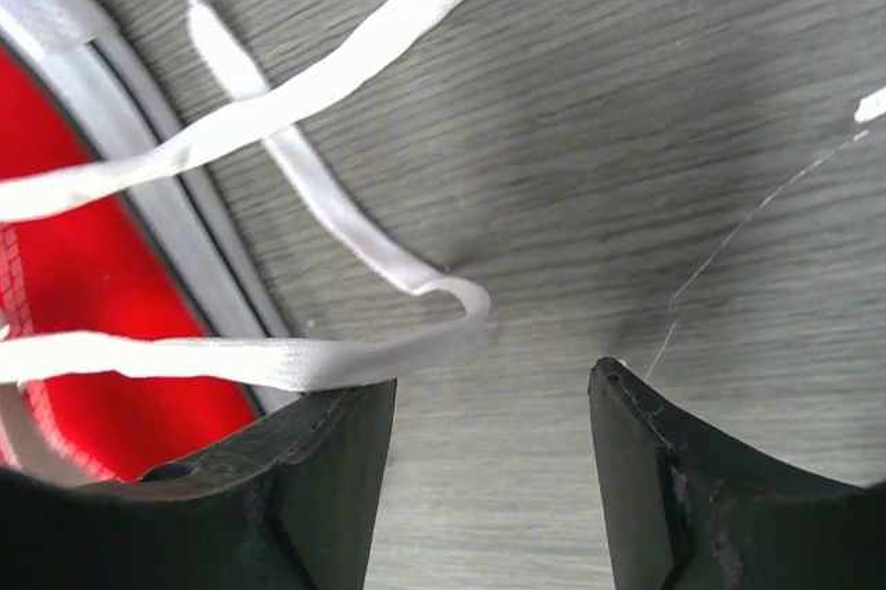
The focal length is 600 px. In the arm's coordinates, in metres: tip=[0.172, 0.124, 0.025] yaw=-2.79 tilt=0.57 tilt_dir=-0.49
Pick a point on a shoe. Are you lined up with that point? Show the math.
Shoe: at (54, 304)
Spot straight below the gripper: (516, 335)
Gap right in the picture ~ -0.106 m
Gap up in the picture ~ 0.012 m
Picture right, in the arm's axes = (cos(yaw), sin(yaw)) = (cos(-2.79), sin(-2.79)) = (-0.939, -0.344)
Picture up, in the arm's axes = (-sin(yaw), cos(yaw)) = (0.344, -0.939)
Move = gap right * picture right + gap up * picture up = -0.106 * (-0.939, -0.344) + 0.012 * (0.344, -0.939) = (0.104, 0.025) m
New position = tip + move = (0.172, 0.124) + (0.104, 0.025) = (0.276, 0.149) m
Distance to move = sqrt(0.104**2 + 0.025**2) = 0.107 m
Lined up (within 0.02 m)? 0.107 >= 0.02, so no
